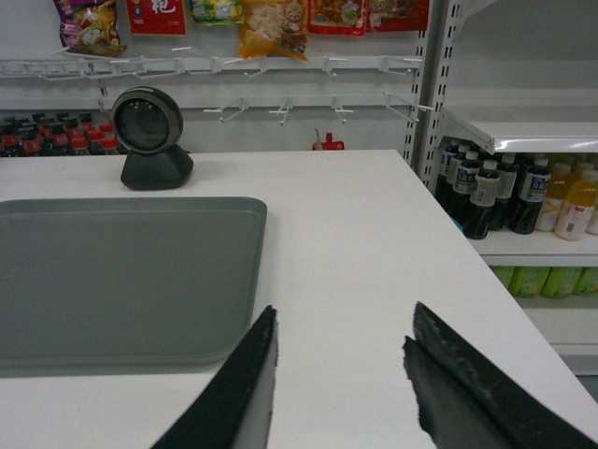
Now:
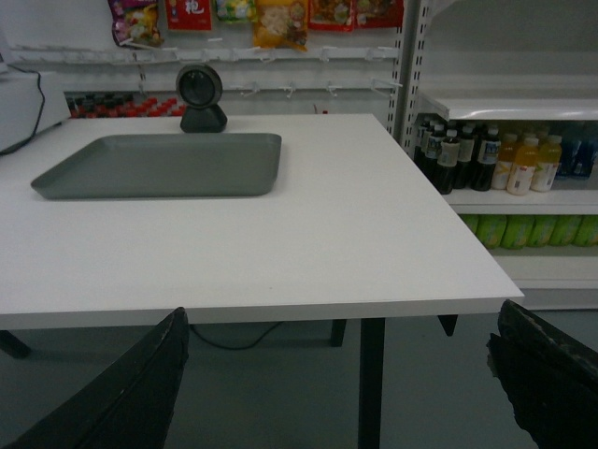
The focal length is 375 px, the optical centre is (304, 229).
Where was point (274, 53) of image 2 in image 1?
[265, 63]
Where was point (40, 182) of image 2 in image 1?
out of view
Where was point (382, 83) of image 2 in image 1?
[400, 100]
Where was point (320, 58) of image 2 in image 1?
[322, 69]
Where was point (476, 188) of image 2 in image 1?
[516, 230]
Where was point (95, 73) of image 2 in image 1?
[44, 87]
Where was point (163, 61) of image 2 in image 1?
[126, 73]
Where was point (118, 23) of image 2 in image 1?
[67, 26]
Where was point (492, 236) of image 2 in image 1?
[532, 283]
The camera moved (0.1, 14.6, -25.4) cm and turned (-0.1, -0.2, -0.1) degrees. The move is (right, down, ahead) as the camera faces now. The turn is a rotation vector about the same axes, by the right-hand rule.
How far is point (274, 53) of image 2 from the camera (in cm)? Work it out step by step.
Match in image 1: (265, 63)
Lens distortion: small
Corrected for the turn = (265, 63) rotated by (0.1, 0.2, 0.1) degrees = (267, 62)
Disparity in y = 62 − 53 = 9 px, too small to triangulate
Depth ≈ 127.5 cm
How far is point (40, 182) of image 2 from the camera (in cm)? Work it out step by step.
Match in image 1: out of view, so can't triangulate
Depth ≈ 54.3 cm
